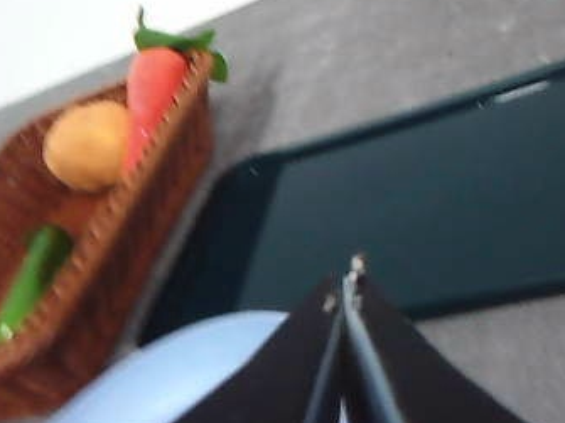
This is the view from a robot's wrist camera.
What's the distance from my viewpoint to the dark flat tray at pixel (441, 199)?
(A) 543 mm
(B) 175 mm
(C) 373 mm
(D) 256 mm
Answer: C
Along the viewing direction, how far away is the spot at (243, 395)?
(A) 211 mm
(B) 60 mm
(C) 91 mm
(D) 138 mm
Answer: C
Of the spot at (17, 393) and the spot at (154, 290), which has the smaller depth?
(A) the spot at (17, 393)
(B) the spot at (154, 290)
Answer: A
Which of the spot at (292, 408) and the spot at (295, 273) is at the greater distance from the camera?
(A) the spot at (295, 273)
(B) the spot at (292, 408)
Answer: A
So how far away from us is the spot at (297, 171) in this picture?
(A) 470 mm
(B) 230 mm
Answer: A
